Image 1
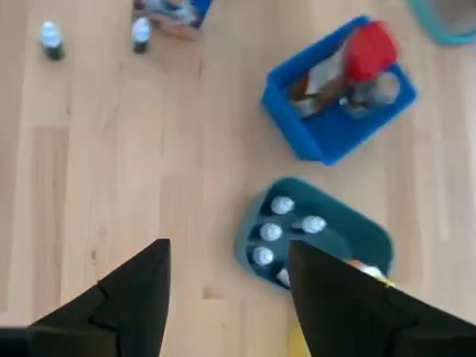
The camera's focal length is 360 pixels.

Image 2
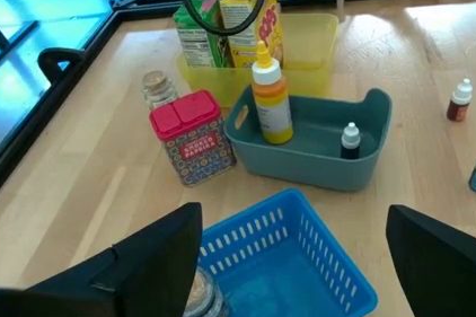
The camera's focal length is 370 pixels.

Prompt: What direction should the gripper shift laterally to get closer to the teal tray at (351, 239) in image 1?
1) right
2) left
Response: 1

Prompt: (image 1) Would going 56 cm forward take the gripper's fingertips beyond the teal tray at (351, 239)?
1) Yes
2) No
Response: 1

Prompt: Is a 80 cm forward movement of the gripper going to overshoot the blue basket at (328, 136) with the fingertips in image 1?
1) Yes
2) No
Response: 1

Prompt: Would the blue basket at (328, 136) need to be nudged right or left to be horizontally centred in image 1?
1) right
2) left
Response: 2

